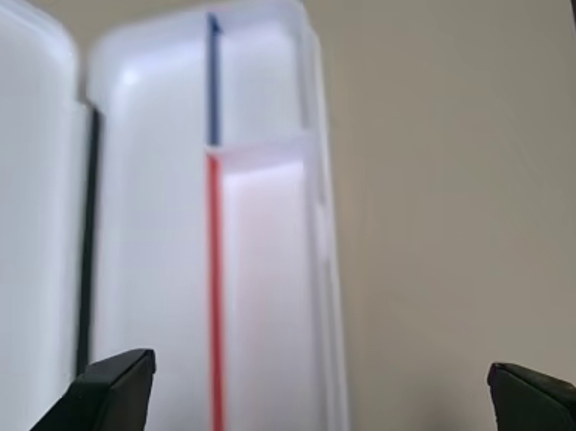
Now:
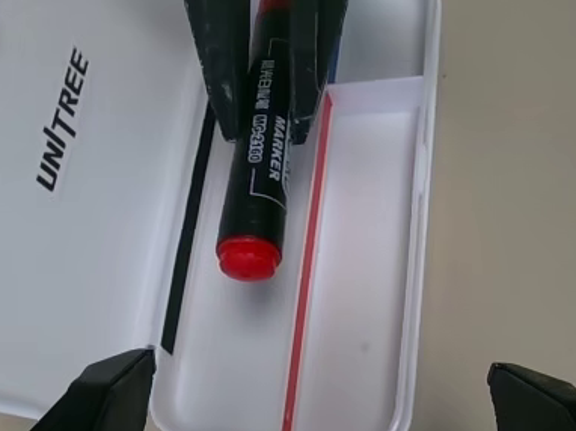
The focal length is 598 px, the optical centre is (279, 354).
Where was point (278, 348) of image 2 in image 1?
out of view
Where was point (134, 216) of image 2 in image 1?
[19, 325]
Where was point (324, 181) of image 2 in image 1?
[223, 253]
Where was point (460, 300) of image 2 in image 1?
[385, 367]
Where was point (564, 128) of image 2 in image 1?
[465, 164]
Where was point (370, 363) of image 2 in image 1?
out of view
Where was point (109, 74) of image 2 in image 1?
out of view
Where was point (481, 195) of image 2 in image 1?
[390, 247]
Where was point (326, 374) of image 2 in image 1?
out of view
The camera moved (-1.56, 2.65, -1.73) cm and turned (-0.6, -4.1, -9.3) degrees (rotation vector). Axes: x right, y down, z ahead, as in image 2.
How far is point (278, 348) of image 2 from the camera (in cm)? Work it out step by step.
Same point in image 1: out of view, so can't triangulate
Estimated depth ≈ 20.7 cm
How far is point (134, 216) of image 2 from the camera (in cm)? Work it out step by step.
Same point in image 1: (19, 325)
Lens distortion: small
Corrected for the turn = (19, 325) rotated by (0.6, 4.1, 9.3) degrees = (76, 282)
Shift in y = 282 - 216 = 66 px
Pixels from centre = 282 - 354 = -72 px
Depth = (focal length * move down - pixels from centre * move ahead) / shift = (598 * 2.65 - (-72) * (-1.73)) / 66 = (1584.7 - 124.56) / 66 = 1460.14 / 66 = 22.1 cm
